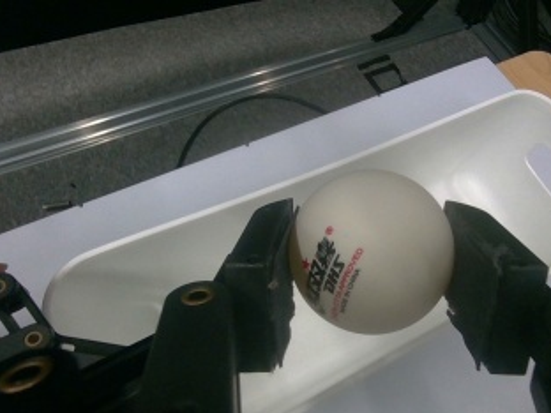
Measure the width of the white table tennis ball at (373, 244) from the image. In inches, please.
1.5 inches
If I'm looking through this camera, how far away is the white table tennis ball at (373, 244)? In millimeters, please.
81 millimeters
